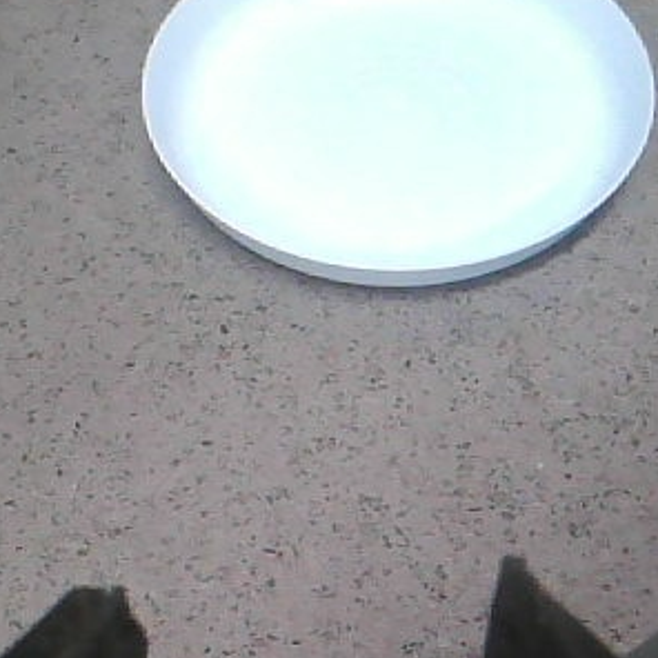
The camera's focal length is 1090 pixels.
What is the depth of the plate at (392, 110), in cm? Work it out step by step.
True size ~ 18.1 cm
Edge pixels: (143, 110), (652, 110)
Size in the image = 652 - 143 = 509 px
Distance from the camera = focal length * true size / size in the image = 1090 * 18.1 / 509 = 38.8 cm
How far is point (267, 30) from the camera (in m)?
0.431
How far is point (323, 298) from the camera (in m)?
0.367
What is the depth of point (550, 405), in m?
0.342
